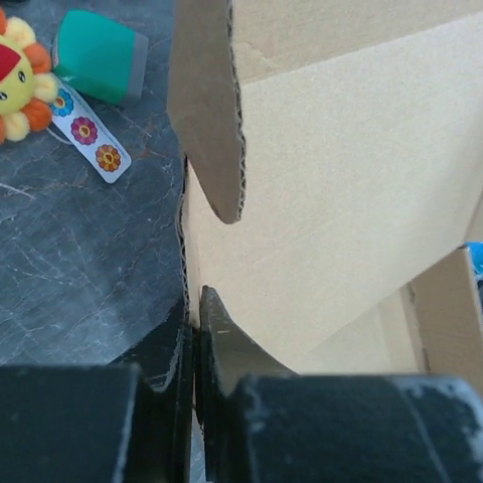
> Sanity check: how long is the flower sticker strip at 76,120 really?
Around 0.058 m.
> Estimate the distance between the camera and the paper box at 347,130.
Around 0.188 m.
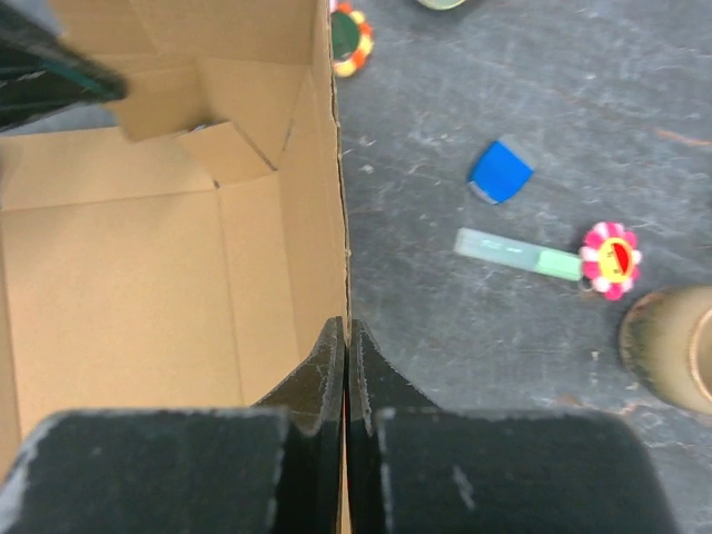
> Estimate the distance between the camera and the blue eraser at 501,172.
Around 0.370 m.
